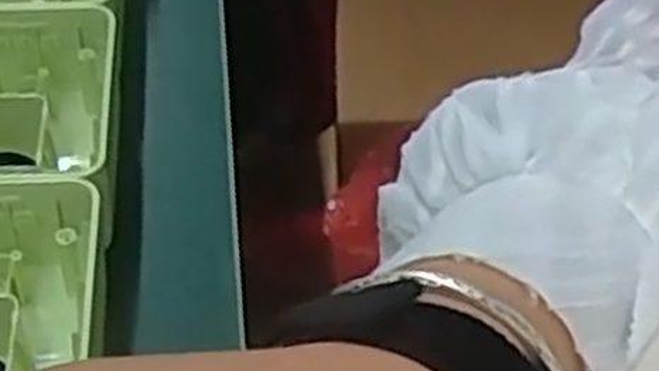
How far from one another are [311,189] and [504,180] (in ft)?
3.142

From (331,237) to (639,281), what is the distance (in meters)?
0.651

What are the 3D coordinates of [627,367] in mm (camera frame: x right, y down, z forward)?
(67, 41, 257)

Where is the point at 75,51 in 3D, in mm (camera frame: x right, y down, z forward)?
(-111, -59, 471)

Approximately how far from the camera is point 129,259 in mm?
554

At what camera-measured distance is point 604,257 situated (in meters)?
0.263

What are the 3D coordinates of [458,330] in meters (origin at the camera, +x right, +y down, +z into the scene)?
(0.026, 0.030, 0.230)

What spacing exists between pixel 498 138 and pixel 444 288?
7.2cm

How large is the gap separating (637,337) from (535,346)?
31 millimetres

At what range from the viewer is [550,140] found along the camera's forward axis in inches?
11.52

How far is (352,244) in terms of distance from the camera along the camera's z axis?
906mm

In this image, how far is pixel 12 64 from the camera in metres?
0.476

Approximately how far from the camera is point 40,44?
47.2 cm

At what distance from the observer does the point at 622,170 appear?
28.7cm

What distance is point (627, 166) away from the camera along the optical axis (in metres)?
0.287

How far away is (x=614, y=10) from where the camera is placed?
37.3 cm

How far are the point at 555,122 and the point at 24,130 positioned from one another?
244 millimetres
